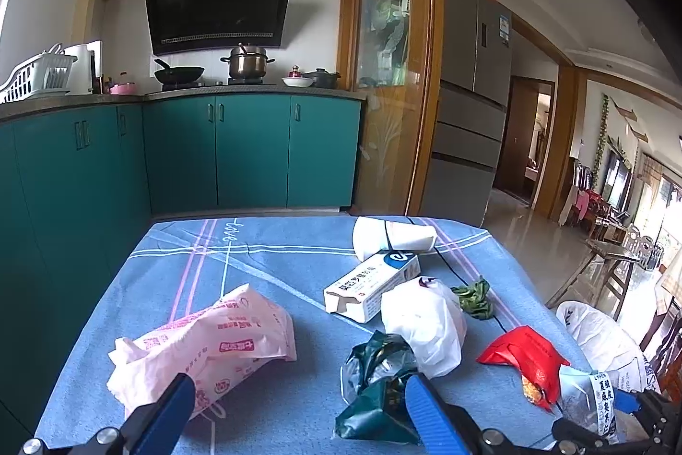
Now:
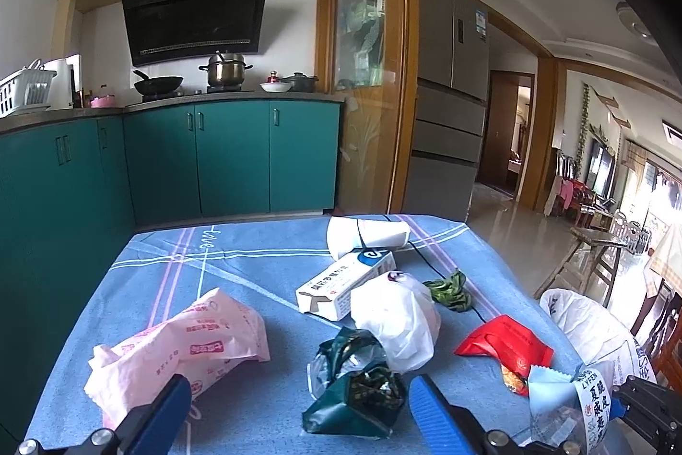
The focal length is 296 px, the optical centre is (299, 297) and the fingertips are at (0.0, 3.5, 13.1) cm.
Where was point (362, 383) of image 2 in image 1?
[395, 389]
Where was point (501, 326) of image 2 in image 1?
[523, 336]
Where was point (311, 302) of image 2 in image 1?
[339, 302]
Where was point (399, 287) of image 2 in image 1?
[431, 293]
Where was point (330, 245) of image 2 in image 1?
[356, 245]
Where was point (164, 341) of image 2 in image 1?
[194, 337]
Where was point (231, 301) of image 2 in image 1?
[261, 298]
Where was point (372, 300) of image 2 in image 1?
[404, 305]
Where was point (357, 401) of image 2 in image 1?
[391, 407]
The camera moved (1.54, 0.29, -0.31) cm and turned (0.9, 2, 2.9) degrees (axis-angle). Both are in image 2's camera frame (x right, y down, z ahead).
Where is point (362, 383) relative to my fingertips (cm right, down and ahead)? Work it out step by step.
Same point in image 1: (395, 389)
Lens distortion: too large to triangulate
Estimated depth ~ 15.1 cm
Right of the camera ~ 3.4 cm
Down from the camera ~ 4.6 cm
From the fingertips = (right, down, depth) - fingertips = (3.4, 4.6, 15.1) - (0.0, 3.5, 13.1) = (3.4, 1.1, 2.0) cm
Between the fingers? no
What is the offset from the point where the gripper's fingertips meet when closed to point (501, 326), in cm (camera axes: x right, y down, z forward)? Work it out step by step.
Same point in image 1: (523, 336)
Lens distortion: too large to triangulate
Estimated depth ~ 21.0 cm
Right of the camera ~ 17.4 cm
Down from the camera ~ 2.4 cm
From the fingertips = (right, down, depth) - fingertips = (17.4, 2.4, 21.0) - (0.0, 3.5, 13.1) = (17.4, -1.1, 7.9) cm
Between the fingers? no
